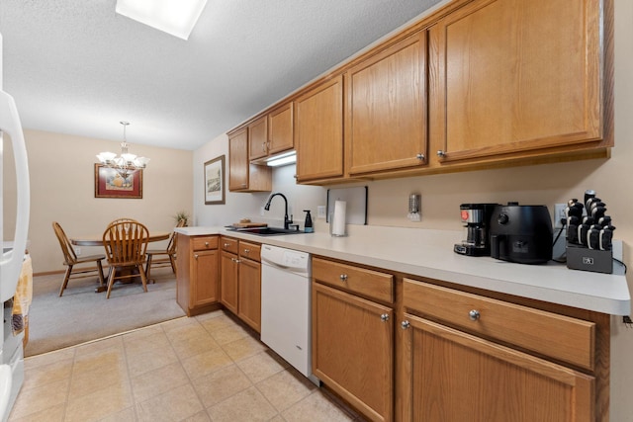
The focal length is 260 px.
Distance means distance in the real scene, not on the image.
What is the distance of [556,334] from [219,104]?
11.1 feet

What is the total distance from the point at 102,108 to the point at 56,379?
9.59 feet

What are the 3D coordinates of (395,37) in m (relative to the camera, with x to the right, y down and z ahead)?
(0.44, -0.98, 1.50)

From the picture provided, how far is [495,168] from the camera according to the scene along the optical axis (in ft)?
4.57

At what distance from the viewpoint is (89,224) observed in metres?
4.52

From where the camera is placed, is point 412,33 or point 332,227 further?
point 332,227

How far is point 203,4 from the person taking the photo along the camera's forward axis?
5.32 feet

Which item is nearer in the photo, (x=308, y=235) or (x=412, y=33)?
(x=412, y=33)

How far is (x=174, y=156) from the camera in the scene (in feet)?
17.6

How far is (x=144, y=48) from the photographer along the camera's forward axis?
2.04 metres

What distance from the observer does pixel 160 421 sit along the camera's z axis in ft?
4.45

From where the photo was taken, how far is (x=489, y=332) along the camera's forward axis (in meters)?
0.87

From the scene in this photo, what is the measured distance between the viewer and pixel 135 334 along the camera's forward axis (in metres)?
2.26

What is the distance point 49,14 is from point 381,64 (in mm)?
2100

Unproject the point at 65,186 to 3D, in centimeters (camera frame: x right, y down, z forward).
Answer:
(-410, -40, 433)

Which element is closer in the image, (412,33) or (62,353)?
(412,33)

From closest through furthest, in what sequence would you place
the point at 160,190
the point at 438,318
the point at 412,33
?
the point at 438,318, the point at 412,33, the point at 160,190

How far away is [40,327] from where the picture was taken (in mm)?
2371

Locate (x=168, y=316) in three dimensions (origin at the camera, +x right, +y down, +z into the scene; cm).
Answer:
(-146, 104, 261)

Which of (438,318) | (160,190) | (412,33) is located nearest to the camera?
(438,318)

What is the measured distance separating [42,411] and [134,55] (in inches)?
95.7

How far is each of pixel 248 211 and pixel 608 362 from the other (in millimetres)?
3375

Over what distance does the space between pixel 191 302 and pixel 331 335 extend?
1.71m
